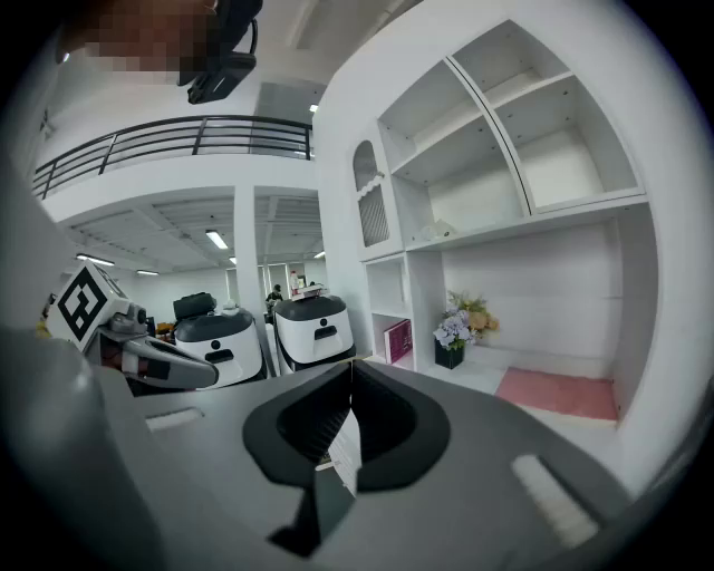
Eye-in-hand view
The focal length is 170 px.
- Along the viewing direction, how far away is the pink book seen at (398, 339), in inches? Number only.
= 30.2
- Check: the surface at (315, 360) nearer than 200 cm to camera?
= yes
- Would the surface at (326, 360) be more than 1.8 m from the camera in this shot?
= no
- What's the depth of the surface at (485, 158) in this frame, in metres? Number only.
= 0.474
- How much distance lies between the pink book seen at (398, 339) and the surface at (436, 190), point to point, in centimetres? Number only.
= 73.2
